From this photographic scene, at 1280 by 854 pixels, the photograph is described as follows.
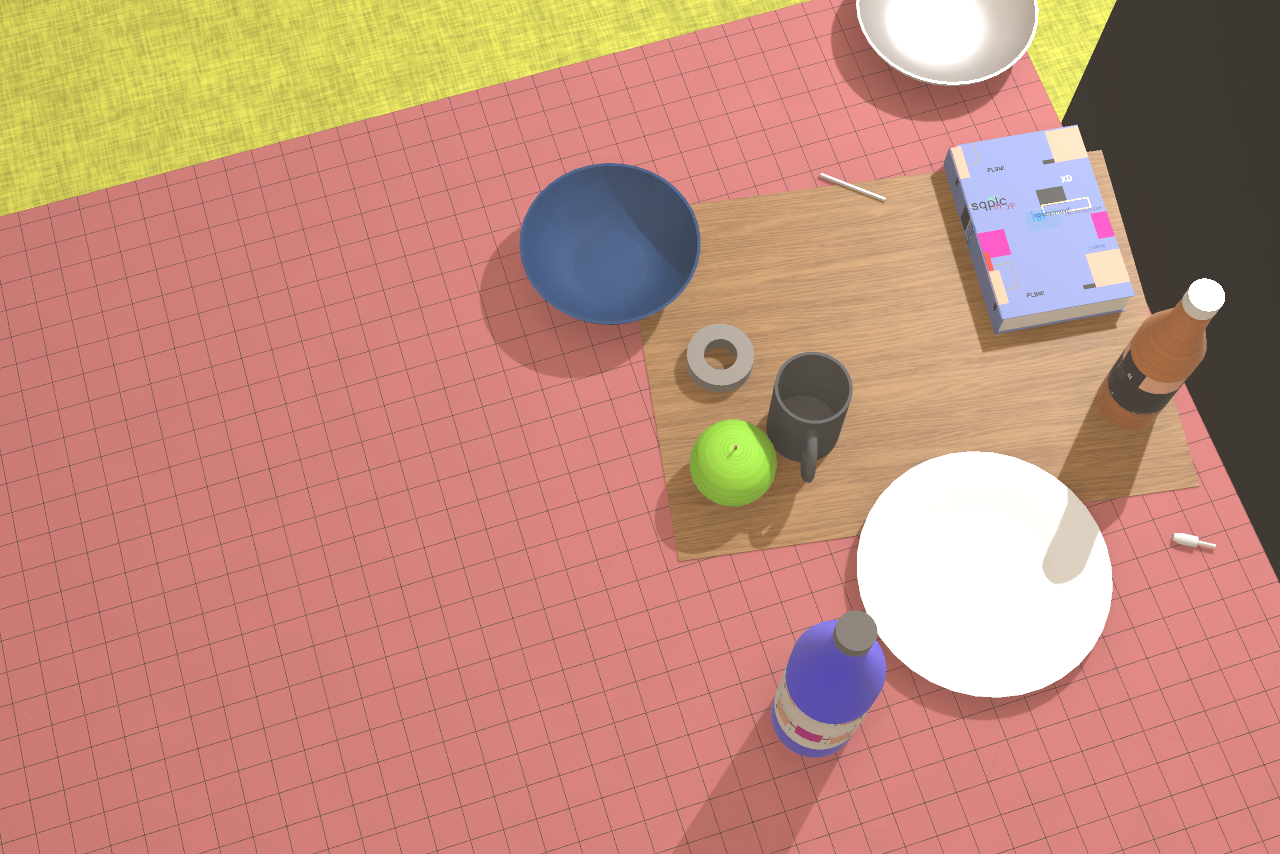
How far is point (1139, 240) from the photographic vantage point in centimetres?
208.5

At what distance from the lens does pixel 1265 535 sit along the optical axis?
6.501 ft

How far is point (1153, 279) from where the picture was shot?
2.08 m

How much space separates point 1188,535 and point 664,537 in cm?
48.3

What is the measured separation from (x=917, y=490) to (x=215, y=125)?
4.342 feet

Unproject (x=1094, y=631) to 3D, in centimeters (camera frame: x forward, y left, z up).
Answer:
(147.0, -40.7, -18.3)

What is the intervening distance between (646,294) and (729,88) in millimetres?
256

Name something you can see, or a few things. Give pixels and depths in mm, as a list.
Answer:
- bowl (610, 243): 1625 mm

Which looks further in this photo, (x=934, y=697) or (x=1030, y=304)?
(x=1030, y=304)

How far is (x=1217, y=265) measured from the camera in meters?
1.91

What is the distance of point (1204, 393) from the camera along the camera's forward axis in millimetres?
2031

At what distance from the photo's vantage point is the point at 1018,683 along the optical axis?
1.45m

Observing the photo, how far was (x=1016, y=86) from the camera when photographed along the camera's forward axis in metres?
1.70

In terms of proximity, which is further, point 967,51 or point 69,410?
point 967,51

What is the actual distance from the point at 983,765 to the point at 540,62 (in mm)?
1364

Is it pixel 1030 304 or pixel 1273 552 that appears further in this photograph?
pixel 1273 552

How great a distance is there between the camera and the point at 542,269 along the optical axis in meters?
1.59

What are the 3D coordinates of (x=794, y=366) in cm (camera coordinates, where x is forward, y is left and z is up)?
(149.3, -14.1, 5.5)
